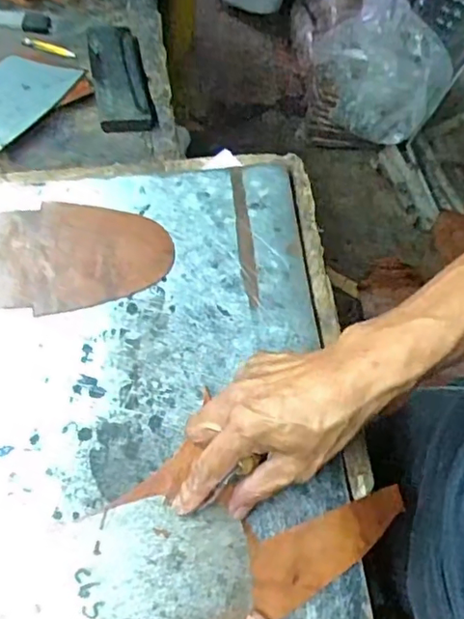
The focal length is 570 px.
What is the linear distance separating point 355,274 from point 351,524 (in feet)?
4.065

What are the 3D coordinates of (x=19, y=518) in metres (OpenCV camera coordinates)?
(-0.145, 0.142, 0.385)

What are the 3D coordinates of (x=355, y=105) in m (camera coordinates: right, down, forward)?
(0.338, -0.558, 1.604)

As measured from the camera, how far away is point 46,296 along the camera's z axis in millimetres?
465

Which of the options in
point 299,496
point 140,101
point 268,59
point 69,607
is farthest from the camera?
point 268,59

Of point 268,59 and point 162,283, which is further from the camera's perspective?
point 268,59

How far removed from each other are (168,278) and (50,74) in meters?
0.276

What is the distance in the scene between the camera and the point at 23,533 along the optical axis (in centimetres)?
38.1

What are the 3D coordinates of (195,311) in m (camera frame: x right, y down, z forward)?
(-0.030, 0.002, 0.467)

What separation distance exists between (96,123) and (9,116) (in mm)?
84

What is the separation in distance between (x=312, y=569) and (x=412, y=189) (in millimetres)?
1471

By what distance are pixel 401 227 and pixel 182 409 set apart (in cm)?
137.3

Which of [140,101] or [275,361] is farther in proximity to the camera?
[140,101]

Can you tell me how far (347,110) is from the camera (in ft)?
5.288

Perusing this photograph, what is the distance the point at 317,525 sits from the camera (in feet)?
1.293

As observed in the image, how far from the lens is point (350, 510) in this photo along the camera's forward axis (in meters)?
0.399

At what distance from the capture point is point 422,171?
1.691 metres

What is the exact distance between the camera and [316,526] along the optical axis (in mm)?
394

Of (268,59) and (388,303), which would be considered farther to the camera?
(268,59)

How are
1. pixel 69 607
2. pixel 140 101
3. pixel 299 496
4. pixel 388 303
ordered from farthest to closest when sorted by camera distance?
pixel 388 303
pixel 140 101
pixel 299 496
pixel 69 607

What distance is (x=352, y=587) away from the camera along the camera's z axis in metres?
0.378

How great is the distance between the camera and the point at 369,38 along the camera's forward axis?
1.623 m

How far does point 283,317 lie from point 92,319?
15.4 cm
